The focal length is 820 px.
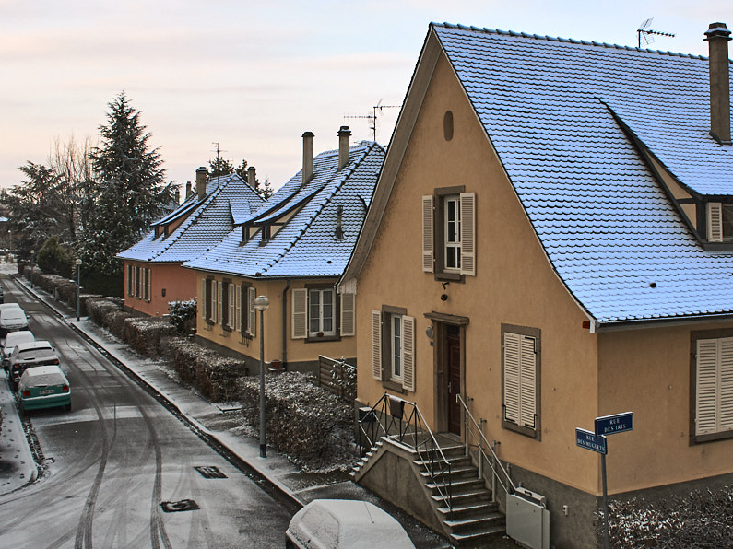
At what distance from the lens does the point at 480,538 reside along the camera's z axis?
13586 millimetres

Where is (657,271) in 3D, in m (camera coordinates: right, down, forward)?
(4.65, -0.05, 12.75)

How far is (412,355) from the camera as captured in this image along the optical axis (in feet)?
57.1

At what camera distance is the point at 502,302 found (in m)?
14.3

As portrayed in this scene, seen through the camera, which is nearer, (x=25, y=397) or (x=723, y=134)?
(x=723, y=134)

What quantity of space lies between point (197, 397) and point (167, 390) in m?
1.89

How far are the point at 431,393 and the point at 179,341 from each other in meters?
18.7

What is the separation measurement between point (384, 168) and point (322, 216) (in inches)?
449

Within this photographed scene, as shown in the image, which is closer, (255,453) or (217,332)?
(255,453)

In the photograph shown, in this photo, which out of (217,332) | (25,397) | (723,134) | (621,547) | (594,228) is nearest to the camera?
(621,547)

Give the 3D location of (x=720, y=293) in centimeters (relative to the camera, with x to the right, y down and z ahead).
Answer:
(563, 30, 1261)

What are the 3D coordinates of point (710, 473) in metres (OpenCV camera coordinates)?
(5.53, 3.20, 12.74)

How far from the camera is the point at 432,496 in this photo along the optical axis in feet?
47.0

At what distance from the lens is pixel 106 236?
2256 inches

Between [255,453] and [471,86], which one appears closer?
[471,86]

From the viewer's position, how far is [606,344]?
11867 millimetres

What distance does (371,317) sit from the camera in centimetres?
1937

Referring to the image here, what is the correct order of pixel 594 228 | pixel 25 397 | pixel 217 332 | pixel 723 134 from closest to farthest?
pixel 594 228, pixel 723 134, pixel 25 397, pixel 217 332

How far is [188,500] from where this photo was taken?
16670mm

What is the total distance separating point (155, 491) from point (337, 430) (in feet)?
15.7

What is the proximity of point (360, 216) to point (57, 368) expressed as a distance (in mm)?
11075

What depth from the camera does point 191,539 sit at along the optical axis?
14.4m

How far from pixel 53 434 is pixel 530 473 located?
14719 mm
